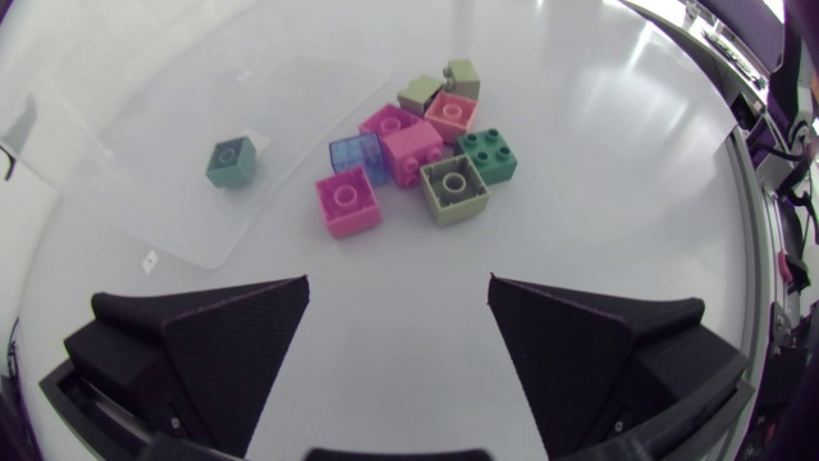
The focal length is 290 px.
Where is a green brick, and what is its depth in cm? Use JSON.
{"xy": [484, 147], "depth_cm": 17.9}
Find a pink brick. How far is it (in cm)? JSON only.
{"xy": [351, 210], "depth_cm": 16.5}
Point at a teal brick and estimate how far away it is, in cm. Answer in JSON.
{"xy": [232, 165], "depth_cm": 18.8}
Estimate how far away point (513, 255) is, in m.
0.162
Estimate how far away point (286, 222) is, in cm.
18.3
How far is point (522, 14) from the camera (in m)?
0.331
